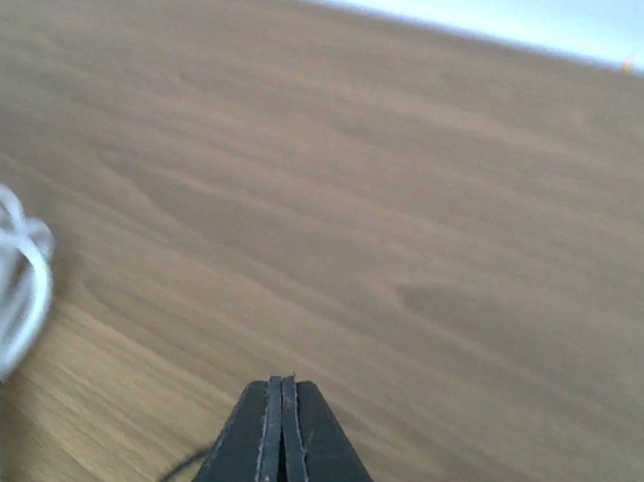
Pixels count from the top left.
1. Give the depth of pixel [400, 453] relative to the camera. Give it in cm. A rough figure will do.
22 cm.
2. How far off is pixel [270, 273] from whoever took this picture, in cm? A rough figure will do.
27 cm.
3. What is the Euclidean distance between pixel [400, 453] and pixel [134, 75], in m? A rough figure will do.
0.30 m.
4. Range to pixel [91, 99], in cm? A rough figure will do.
35 cm.
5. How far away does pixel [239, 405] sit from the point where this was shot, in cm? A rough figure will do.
8 cm.
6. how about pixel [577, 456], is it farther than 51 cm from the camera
No.
